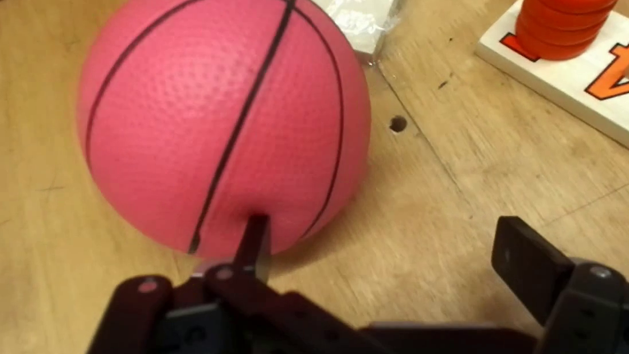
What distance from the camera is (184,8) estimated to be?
0.448 feet

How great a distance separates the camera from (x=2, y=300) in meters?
0.24

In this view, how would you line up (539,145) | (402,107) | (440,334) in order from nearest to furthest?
(440,334)
(539,145)
(402,107)

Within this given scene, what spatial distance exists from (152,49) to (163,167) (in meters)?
0.04

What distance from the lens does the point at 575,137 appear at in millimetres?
209

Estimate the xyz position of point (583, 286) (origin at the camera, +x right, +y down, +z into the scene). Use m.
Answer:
(0.069, 0.028, 0.109)

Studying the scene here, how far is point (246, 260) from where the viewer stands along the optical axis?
12.5 cm

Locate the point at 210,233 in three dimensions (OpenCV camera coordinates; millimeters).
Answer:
(-39, 21, 158)

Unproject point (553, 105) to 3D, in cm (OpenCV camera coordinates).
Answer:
(12.1, -3.6, 21.7)

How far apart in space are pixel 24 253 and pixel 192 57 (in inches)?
7.56

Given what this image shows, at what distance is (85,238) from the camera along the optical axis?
24.0 centimetres

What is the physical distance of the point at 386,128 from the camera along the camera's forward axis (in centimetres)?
23.0

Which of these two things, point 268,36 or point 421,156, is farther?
point 421,156

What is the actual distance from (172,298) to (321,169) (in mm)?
71

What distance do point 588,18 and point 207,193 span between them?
7.00 inches

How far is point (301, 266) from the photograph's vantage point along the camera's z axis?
21.2cm

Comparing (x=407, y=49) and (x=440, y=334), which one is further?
(x=407, y=49)

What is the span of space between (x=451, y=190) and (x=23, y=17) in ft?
1.10

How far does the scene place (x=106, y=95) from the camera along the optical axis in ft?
0.45

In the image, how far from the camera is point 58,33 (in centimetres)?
30.4

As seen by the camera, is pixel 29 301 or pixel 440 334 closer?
pixel 440 334

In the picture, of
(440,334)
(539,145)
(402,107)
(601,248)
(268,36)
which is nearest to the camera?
(440,334)
